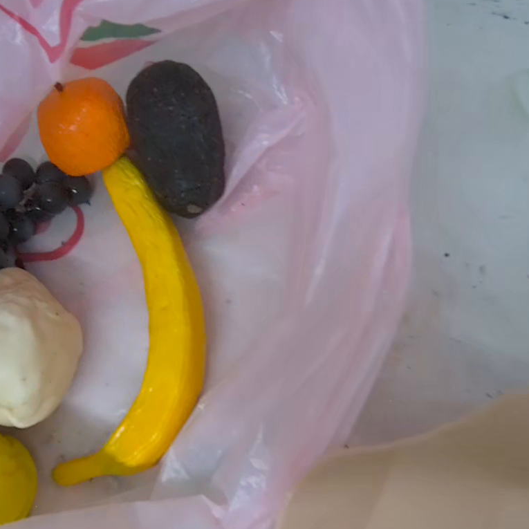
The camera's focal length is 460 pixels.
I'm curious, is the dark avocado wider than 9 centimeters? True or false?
false
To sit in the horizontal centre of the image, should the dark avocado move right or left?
right
